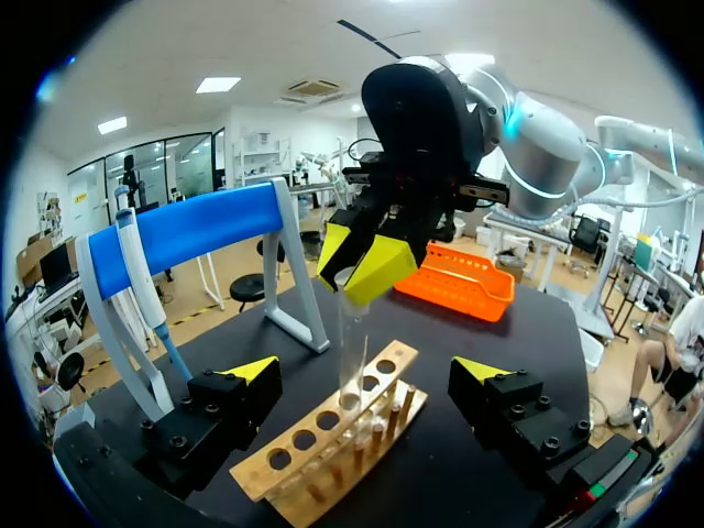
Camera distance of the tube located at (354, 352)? 156 mm.
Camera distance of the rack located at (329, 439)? 163 mm.
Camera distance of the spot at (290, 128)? 4345 mm.
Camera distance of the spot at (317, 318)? 359 mm.
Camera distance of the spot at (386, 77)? 106 mm.
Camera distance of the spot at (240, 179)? 3902 mm.
